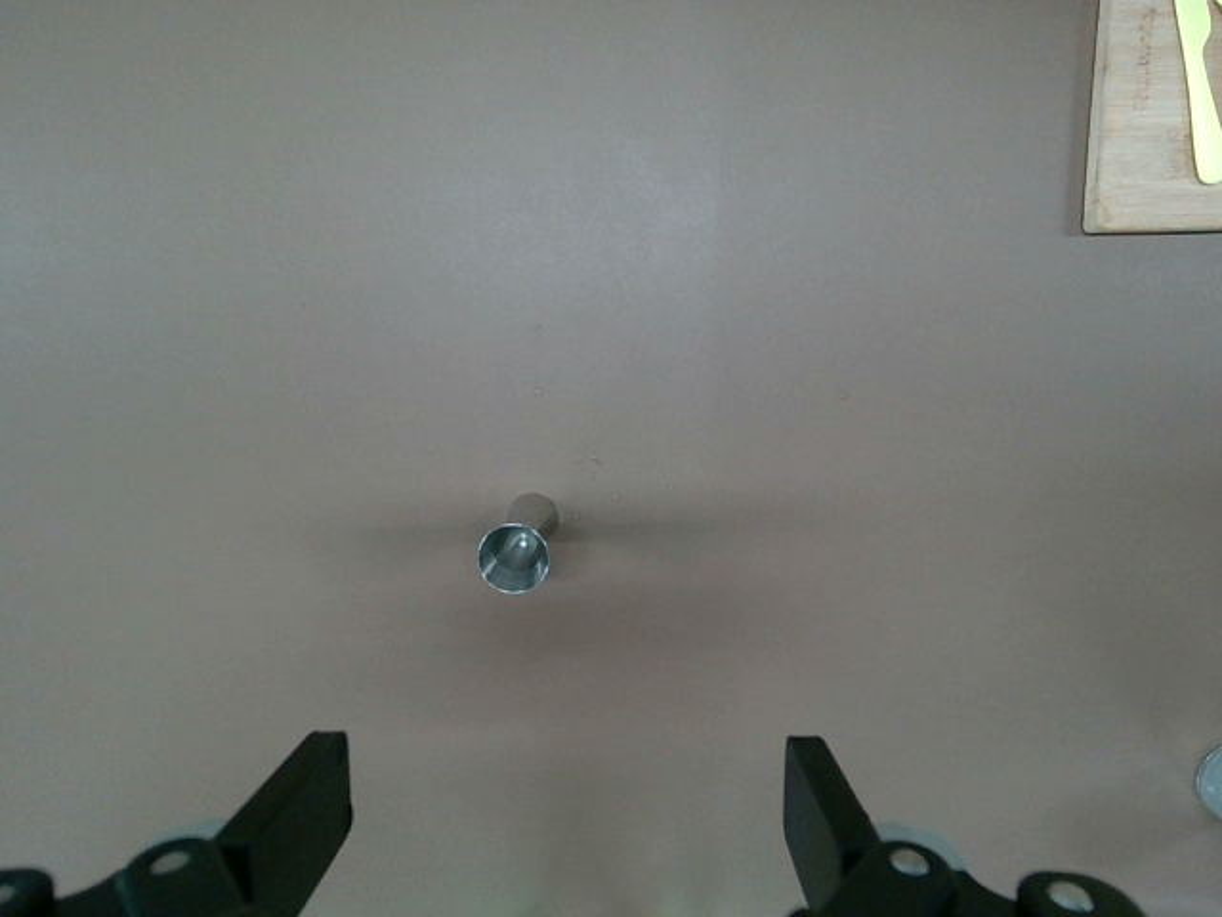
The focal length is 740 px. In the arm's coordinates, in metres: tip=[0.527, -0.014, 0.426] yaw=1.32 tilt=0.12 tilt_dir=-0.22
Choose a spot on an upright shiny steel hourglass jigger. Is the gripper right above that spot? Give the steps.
Upright shiny steel hourglass jigger: pixel (514, 551)
Where the gripper would land: (603, 434)
Gap right in the picture: about -0.061 m
Gap up in the picture: about -0.065 m
Picture right, in the arm's axes = (cos(yaw), sin(yaw)) = (cos(1.32), sin(1.32)) = (0.248, 0.969)
Picture up, in the arm's axes = (-sin(yaw), cos(yaw)) = (-0.969, 0.248)
Move = gap right * picture right + gap up * picture up = -0.061 * (0.248, 0.969) + (-0.065) * (-0.969, 0.248) = (0.048, -0.075) m
New position = tip + move = (0.527, -0.014) + (0.048, -0.075) = (0.575, -0.089) m
Length of the move = sqrt(0.048^2 + (-0.075)^2) = 0.089 m
Lined up (within 0.02 m)? 0.089 >= 0.02, so no
